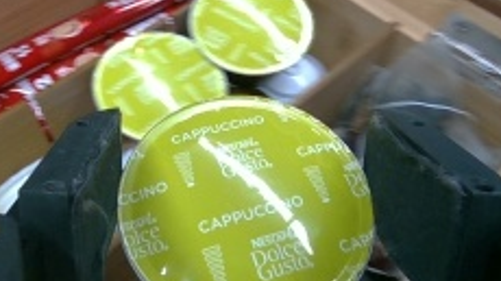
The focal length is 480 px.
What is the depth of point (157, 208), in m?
0.082
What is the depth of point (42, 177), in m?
0.070
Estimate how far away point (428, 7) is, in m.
0.202
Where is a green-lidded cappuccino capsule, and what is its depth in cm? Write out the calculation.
Pixel: (245, 203)
Edge pixels: (120, 216), (371, 216)
Size in pixels = 371 - 120 = 251 px
True size ≈ 4.3 cm
Distance from the camera = focal length * true size / size in pixels = 480 * 4.3 / 251 = 8.2 cm
